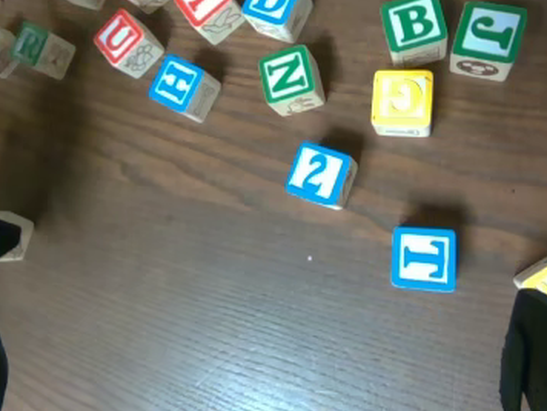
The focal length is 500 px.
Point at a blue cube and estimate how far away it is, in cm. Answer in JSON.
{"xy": [424, 260], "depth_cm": 24.8}
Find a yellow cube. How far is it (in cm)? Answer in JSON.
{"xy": [401, 102], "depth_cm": 26.4}
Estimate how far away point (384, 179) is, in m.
0.290
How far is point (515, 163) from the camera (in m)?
0.267
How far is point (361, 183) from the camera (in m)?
0.295
